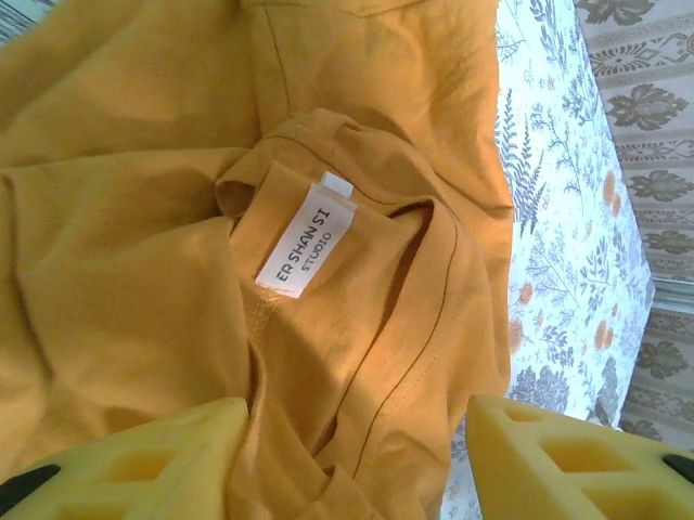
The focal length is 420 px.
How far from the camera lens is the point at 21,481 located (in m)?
0.061

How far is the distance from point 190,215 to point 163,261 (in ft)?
0.077

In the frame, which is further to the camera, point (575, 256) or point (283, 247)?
point (575, 256)

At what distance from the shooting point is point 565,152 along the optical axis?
37.8 centimetres

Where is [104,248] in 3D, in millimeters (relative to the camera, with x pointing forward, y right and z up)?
(124, -73, 4)

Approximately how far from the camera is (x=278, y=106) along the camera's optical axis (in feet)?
0.523

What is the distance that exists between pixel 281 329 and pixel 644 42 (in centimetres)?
45.4

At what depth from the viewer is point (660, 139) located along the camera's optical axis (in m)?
0.478

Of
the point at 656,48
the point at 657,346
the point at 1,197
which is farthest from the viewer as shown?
the point at 657,346

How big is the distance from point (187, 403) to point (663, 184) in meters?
0.629

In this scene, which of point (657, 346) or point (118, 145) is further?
point (657, 346)

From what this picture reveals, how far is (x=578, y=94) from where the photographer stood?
15.00 inches

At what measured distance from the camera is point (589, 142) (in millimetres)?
414

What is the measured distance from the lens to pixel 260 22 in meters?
0.154

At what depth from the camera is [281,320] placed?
0.139 meters

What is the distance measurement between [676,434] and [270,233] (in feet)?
2.557

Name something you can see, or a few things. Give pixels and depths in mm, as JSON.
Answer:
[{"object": "white neck label", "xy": [309, 239], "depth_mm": 136}]

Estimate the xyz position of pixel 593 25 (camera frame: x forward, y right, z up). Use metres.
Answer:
(0.399, 0.232, 0.225)
